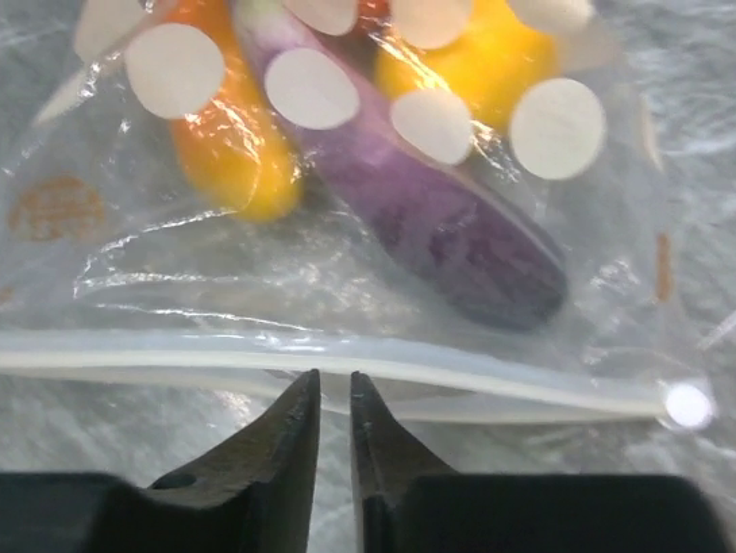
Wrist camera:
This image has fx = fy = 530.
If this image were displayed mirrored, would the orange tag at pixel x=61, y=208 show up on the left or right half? right
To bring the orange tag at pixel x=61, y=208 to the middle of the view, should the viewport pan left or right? left
